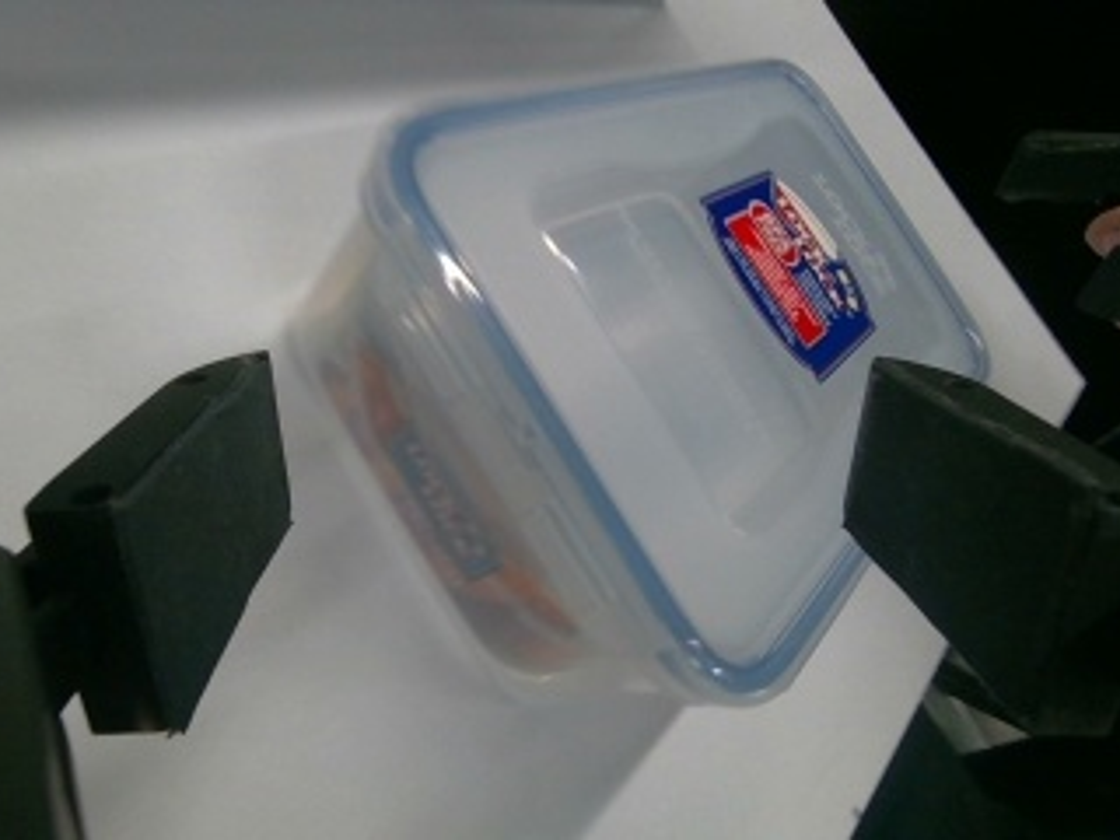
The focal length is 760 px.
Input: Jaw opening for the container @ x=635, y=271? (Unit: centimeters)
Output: 12.0
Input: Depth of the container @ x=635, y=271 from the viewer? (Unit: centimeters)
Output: 15.1
